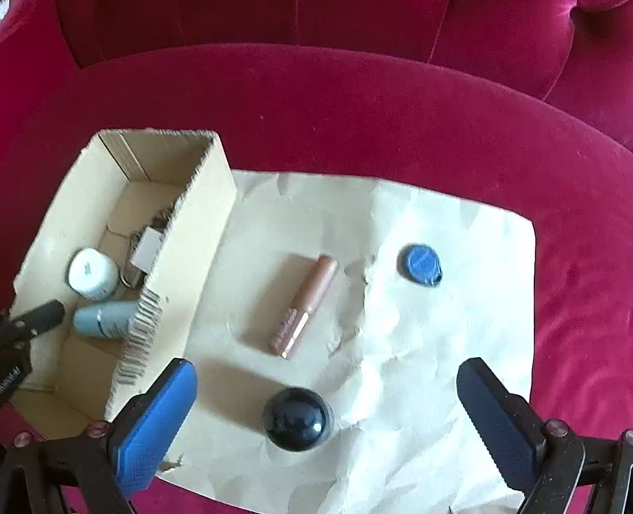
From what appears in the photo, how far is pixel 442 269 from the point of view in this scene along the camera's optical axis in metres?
0.207

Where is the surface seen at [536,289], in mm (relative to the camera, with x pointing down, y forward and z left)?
(23, 202, -169)

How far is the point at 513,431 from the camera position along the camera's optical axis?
0.061 metres

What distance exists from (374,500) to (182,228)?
0.647ft

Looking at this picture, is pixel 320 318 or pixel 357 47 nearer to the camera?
pixel 320 318

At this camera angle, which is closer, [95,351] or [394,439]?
[394,439]

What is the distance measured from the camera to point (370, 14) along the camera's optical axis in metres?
0.296

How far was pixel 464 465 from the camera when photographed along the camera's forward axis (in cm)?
15.5

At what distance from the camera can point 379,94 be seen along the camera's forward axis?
0.933ft

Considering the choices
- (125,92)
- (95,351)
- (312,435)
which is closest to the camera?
(312,435)

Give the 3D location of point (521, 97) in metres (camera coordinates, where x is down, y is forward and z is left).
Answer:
(-0.199, 0.293, -0.248)

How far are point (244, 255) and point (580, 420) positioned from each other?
294mm

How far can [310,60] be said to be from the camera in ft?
1.021

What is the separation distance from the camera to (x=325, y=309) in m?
0.202

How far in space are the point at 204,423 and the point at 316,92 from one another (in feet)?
0.987

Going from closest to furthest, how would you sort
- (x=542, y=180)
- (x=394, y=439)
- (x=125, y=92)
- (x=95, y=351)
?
(x=394, y=439)
(x=95, y=351)
(x=542, y=180)
(x=125, y=92)

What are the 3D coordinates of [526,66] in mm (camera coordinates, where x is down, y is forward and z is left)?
(-249, 283, -264)

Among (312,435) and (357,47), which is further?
(357,47)

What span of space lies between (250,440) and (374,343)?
0.100 m

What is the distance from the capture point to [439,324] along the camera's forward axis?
19.5 centimetres

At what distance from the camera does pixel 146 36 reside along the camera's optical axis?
1.147 ft

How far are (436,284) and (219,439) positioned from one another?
176mm
